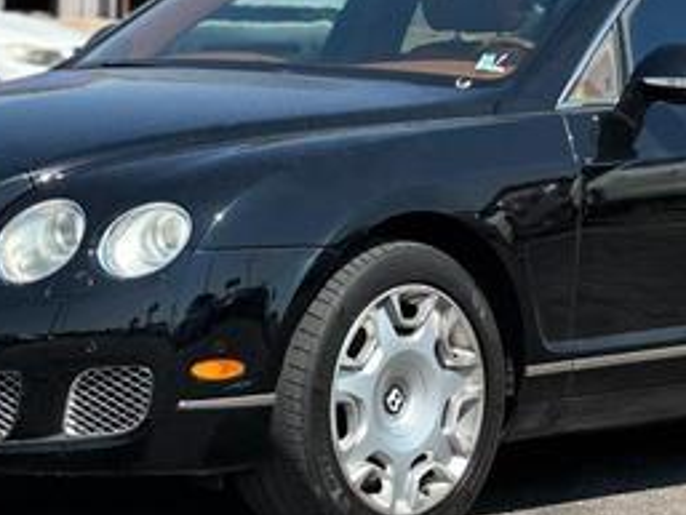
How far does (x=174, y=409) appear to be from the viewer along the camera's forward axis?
6.78m

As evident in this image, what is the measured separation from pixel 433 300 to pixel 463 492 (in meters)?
0.46

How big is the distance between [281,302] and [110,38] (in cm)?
193

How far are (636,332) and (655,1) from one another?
89 centimetres

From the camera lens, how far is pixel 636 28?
7829 millimetres

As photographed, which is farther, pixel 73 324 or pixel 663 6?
pixel 663 6

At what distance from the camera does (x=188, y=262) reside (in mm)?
6786

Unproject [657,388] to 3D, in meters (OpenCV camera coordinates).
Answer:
(0.78, 0.32, 7.71)

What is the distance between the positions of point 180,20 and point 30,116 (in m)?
1.25

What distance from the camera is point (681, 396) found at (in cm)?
779

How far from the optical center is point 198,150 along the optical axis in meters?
6.98

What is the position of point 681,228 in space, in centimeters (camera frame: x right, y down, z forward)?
(84, -7, 769)

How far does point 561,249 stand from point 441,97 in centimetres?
46

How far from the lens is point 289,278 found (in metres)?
6.86

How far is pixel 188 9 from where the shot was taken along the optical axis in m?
8.52

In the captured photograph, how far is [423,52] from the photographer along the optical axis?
7.80 meters

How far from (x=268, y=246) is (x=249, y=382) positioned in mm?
300

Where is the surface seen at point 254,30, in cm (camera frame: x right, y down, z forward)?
(-23, -60, 822)

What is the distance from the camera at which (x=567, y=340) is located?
747 centimetres
